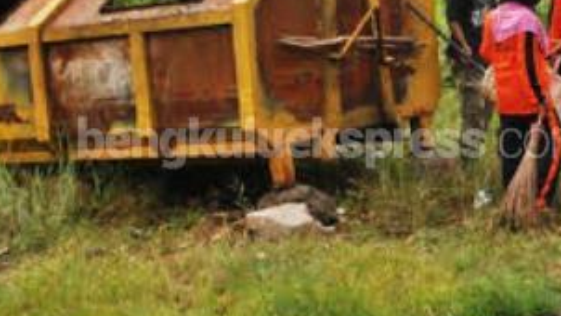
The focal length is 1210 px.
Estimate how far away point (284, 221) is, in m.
6.30
